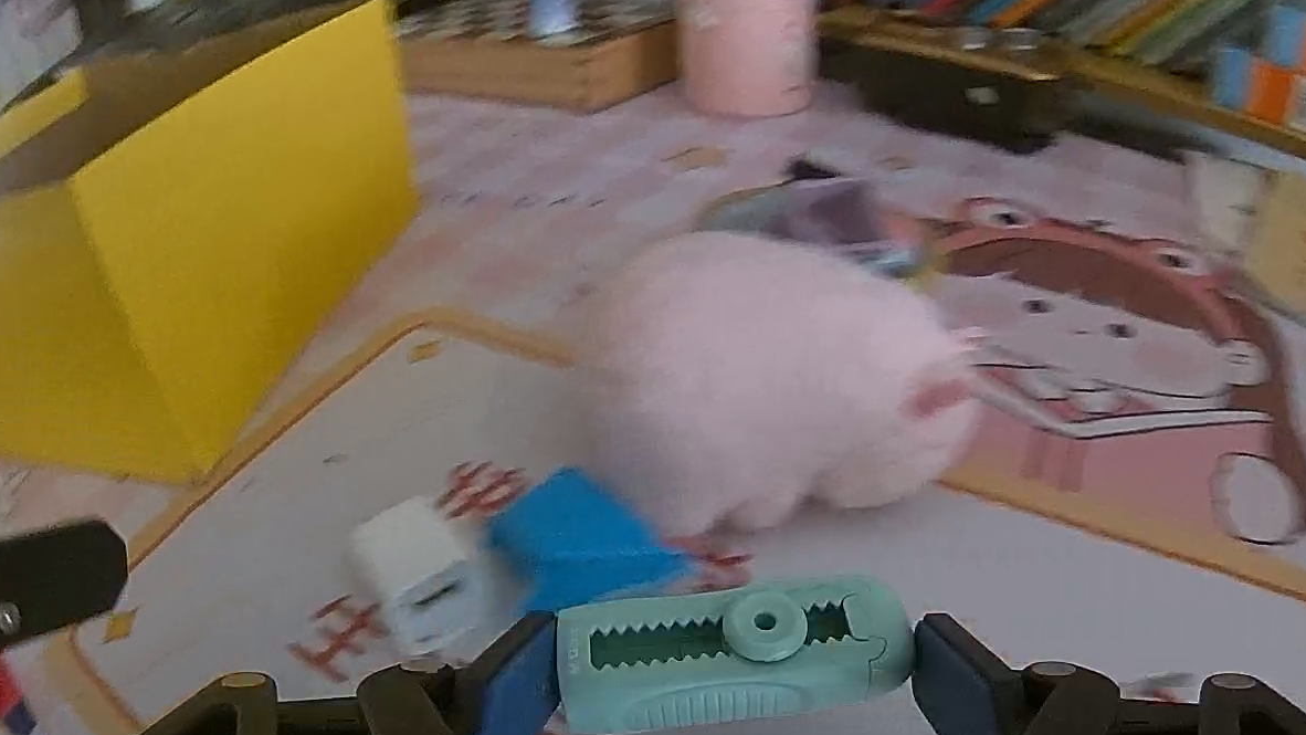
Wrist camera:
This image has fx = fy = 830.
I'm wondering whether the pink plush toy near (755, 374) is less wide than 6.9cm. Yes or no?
no

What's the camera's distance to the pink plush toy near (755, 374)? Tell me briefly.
It's about 19.2cm away.

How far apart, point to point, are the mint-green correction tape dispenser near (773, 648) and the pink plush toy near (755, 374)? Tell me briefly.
About 7.8cm, straight-line.

